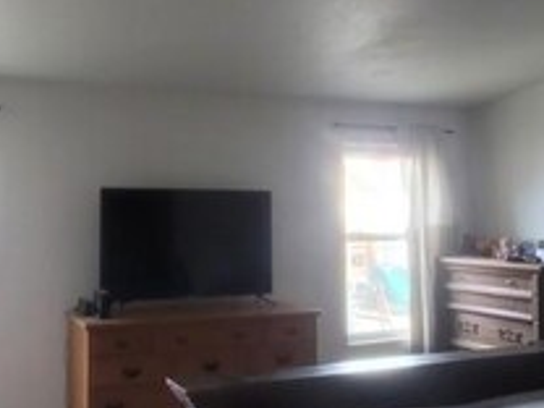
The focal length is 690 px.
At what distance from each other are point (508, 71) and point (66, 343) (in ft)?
9.82

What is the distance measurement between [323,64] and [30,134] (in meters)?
1.60

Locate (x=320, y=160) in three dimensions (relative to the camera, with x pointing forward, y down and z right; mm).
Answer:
(4415, -279, 277)

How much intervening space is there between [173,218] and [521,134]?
2.41 metres

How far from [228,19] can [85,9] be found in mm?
621

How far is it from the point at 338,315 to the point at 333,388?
2215 mm

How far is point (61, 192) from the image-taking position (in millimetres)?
3606

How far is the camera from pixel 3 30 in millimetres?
2817

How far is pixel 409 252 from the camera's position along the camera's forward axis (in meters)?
4.68

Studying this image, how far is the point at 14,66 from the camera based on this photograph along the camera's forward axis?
3.28 m

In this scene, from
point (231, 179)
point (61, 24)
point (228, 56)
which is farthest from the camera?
point (231, 179)

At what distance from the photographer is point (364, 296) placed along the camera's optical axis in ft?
15.2

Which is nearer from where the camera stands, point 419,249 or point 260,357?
point 260,357

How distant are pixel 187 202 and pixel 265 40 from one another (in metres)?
1.04

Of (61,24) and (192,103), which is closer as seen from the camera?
(61,24)

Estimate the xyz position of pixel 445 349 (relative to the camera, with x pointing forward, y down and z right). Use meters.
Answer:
(4.69, 0.93, 1.09)

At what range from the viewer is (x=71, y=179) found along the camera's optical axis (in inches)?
143

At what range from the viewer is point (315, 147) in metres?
4.40

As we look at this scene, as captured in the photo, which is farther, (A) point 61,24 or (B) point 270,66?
(B) point 270,66

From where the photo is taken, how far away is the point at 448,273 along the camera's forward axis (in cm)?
470

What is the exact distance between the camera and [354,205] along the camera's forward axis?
182 inches

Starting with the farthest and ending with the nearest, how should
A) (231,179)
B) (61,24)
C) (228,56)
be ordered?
(231,179)
(228,56)
(61,24)

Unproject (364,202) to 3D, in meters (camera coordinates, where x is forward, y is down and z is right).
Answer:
(4.66, -0.02, 0.58)
